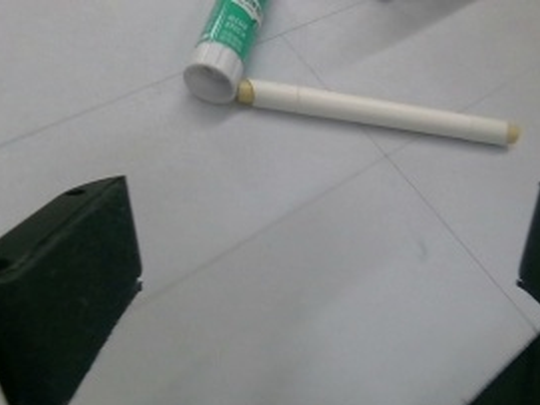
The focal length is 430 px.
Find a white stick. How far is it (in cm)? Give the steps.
Position in the image: (293, 98)
Edge pixels: (240, 90), (519, 135)
Size in the image = √((519 - 240)² + (135 - 90)²) = 283 px
Actual size ≈ 14.9 cm
Distance from the camera = focal length × actual size / size in the image = 430 × 14.9 / 283 = 22.6 cm
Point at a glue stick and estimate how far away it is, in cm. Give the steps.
Position in the image: (218, 64)
Edge pixels: (201, 38), (246, 54)
Size in the image = √((246 - 201)² + (54 - 38)²) = 48 px
Actual size ≈ 2.1 cm
Distance from the camera = focal length × actual size / size in the image = 430 × 2.1 / 48 = 18.8 cm
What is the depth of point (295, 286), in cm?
18.1
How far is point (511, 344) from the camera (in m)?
0.188
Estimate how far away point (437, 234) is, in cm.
20.4
